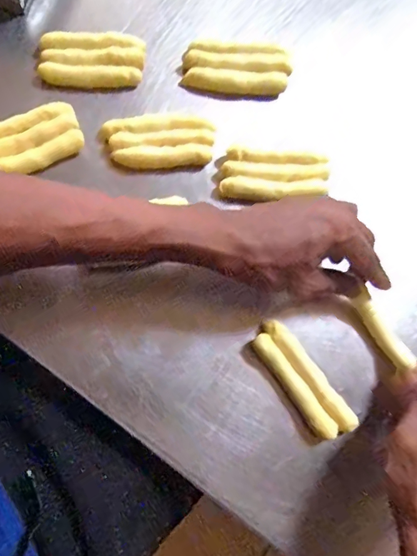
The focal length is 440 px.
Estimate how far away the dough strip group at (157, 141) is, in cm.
42.6
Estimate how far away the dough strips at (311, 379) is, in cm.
38.1
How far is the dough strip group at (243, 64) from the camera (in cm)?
44.1
